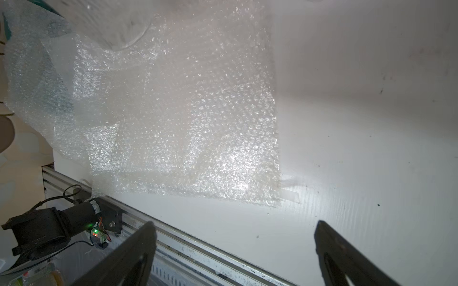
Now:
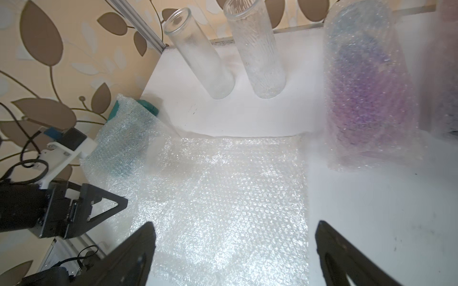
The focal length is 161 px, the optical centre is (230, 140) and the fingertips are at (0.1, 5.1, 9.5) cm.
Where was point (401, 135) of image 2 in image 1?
out of view
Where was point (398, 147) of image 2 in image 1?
out of view
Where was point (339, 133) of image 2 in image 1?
out of view
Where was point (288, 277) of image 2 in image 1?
[257, 157]
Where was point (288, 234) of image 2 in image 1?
[254, 115]
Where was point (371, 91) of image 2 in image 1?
out of view
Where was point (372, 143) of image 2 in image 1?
out of view
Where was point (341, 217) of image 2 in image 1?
[315, 73]
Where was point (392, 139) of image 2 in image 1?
out of view
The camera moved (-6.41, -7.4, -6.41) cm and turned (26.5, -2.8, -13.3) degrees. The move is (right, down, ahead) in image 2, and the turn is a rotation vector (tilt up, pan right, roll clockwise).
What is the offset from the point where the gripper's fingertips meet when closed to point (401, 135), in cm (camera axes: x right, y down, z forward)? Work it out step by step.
In image 1: out of view, so can't triangulate
Estimated depth ≈ 19.4 cm
Right of the camera = (x − centre x) × depth / focal length = (401 − 230) × 19.4 / 161 = 20.6 cm
Down from the camera = (y − centre y) × depth / focal length = (135 − 140) × 19.4 / 161 = -0.6 cm
Offset = (right, down, depth) − fingertips = (20.6, -0.6, 19.4) − (0.1, 5.1, 9.5) = (20.5, -5.7, 9.9) cm
Between the fingers? no
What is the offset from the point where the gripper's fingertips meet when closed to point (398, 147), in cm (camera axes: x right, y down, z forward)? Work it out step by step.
In image 1: out of view, so can't triangulate
Estimated depth ≈ 19.3 cm
Right of the camera ≈ 20.3 cm
Down from the camera ≈ 0.7 cm
Offset = (right, down, depth) − fingertips = (20.3, 0.7, 19.3) − (0.1, 5.1, 9.5) = (20.2, -4.4, 9.8) cm
Between the fingers? no
